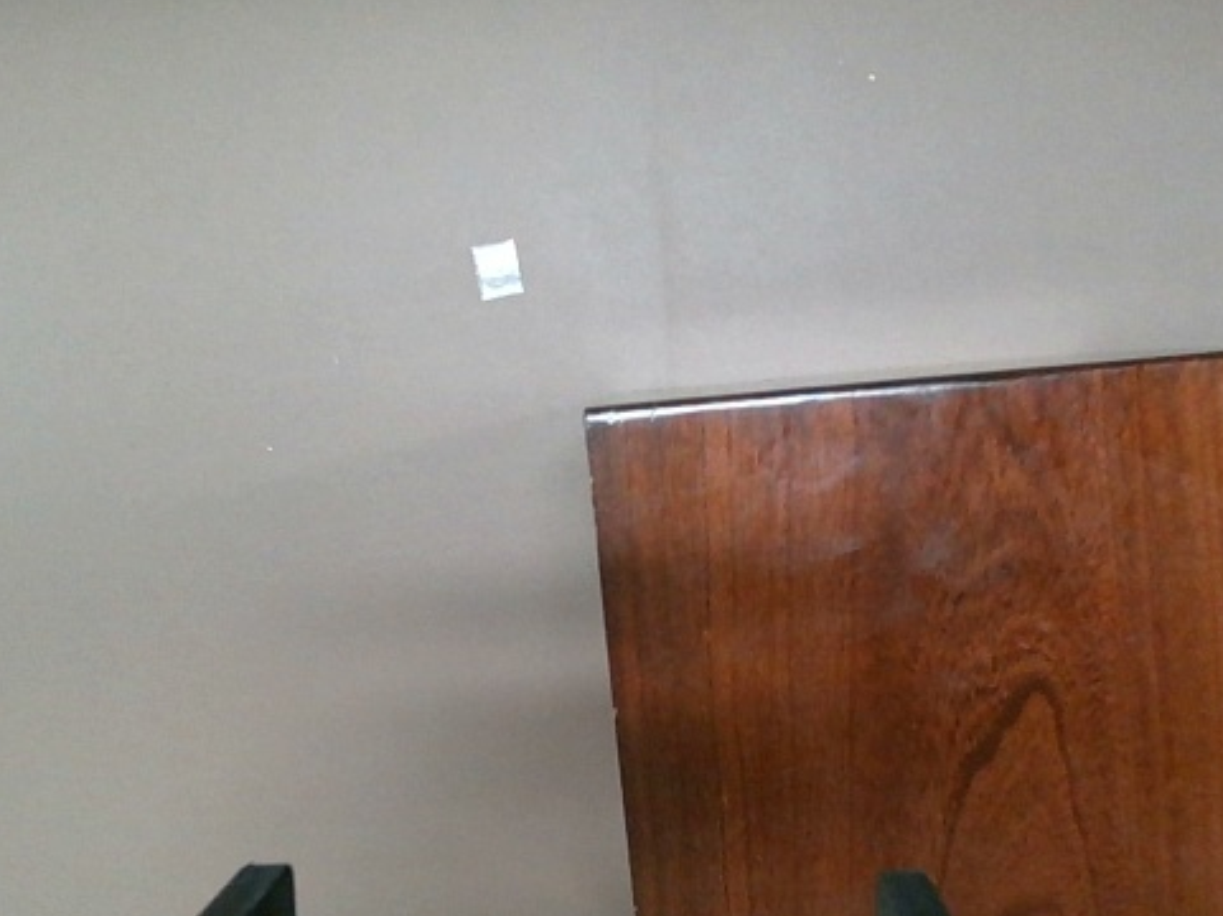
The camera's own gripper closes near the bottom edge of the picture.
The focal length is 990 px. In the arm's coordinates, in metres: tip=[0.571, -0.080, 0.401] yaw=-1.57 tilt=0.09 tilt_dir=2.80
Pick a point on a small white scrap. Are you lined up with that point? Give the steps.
Small white scrap: at (499, 270)
Going straight down, the gripper lands at: (636, 597)
Error right in the picture ≈ -0.082 m
Error up in the picture ≈ 0.135 m
Picture right, in the arm's axes = (cos(yaw), sin(yaw)) = (cos(-1.57), sin(-1.57)) = (0.001, -1.000)
Picture up, in the arm's axes = (-sin(yaw), cos(yaw)) = (1.000, 0.001)
Move = error right · picture right + error up · picture up = -0.082 · (0.001, -1.000) + 0.135 · (1.000, 0.001) = (0.135, 0.082) m
Goal = tip + move = (0.571, -0.080) + (0.135, 0.082) = (0.706, 0.002) m
Distance to move = √(0.135² + 0.082²) = 0.158 m
Lined up (within 0.02 m)? 0.158 ≥ 0.02, so no
